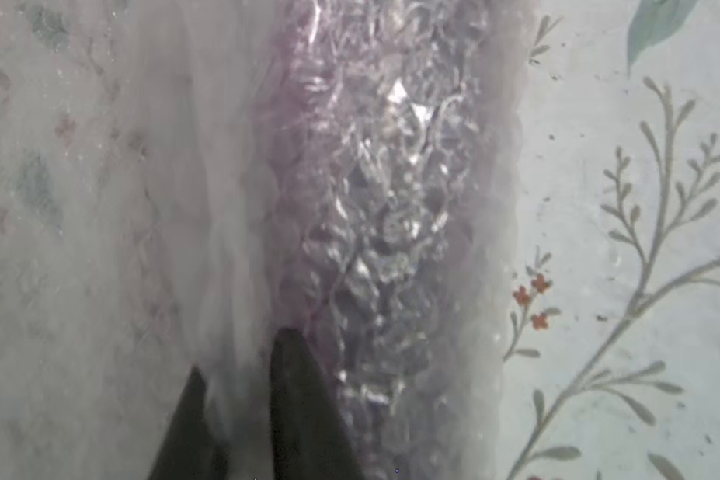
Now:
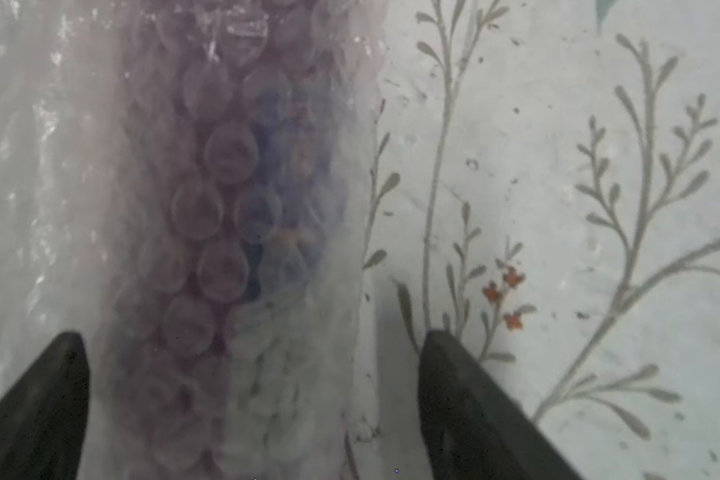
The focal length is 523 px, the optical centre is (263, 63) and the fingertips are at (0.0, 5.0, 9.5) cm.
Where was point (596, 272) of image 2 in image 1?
[616, 281]
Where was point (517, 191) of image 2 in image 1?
[549, 208]
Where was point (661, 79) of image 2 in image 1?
[680, 118]
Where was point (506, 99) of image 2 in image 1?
[543, 126]
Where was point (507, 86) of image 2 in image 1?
[545, 115]
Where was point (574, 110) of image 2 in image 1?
[603, 140]
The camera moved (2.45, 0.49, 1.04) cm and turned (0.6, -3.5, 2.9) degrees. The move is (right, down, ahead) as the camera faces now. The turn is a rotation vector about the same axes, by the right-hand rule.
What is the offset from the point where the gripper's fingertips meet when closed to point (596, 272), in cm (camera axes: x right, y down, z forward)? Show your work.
Same point in image 1: (616, 281)
Lens distortion: small
With the camera's turn undone = (616, 281) rotated by (-0.6, 3.5, -2.9) degrees = (678, 278)
Parallax in x = 678 - 596 = 82 px
Pixels from centre = 678 - 263 = 415 px
Depth = (focal length * move right - pixels from centre * move ahead) / parallax = (523 * 2.45 - 415 * 1.04) / 82 = (1281.35 - 431.6) / 82 = 849.75 / 82 = 10.4 cm
Right of the camera ~ 6.7 cm
Down from the camera ~ 3.9 cm
From the fingertips = (right, down, depth) - fingertips = (6.7, 3.9, 10.4) - (0.0, 5.0, 9.5) = (6.7, -1.1, 0.9) cm
Between the fingers? no
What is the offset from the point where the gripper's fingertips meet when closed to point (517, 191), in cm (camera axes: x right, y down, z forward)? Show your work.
Same point in image 1: (549, 208)
Lens distortion: small
With the camera's turn undone = (549, 208) rotated by (-0.6, 3.5, -2.9) degrees = (600, 203)
Parallax in x = 600 - 517 = 83 px
Pixels from centre = 600 - 263 = 337 px
Depth = (focal length * move right - pixels from centre * move ahead) / parallax = (523 * 2.45 - 337 * 1.04) / 83 = (1281.35 - 350.48) / 83 = 930.87 / 83 = 11.2 cm
Right of the camera ~ 5.5 cm
Down from the camera ~ 2.6 cm
From the fingertips = (right, down, depth) - fingertips = (5.5, 2.6, 11.2) - (0.0, 5.0, 9.5) = (5.5, -2.4, 1.7) cm
Between the fingers? no
